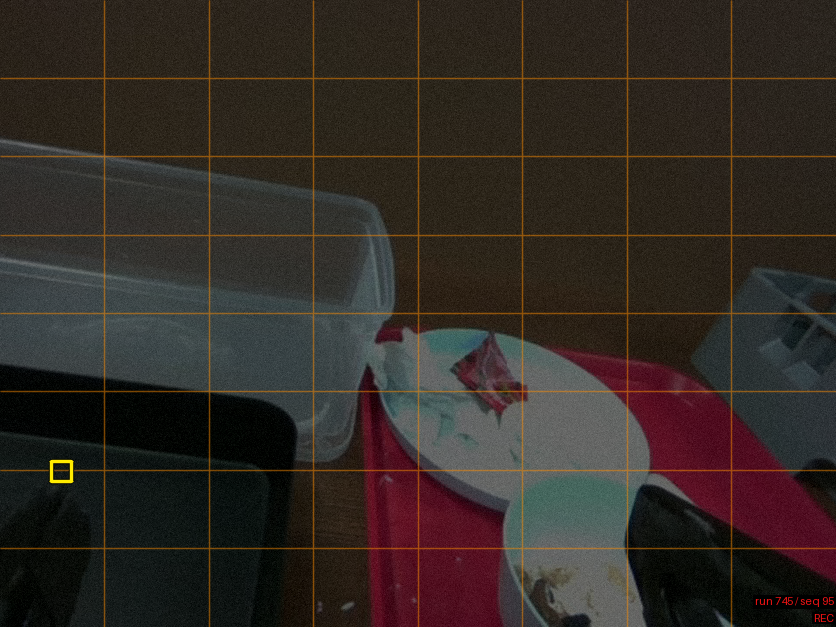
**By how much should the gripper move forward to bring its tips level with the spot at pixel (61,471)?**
About 0.158 m along the axis.

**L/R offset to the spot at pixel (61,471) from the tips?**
That's 0.155 m left.

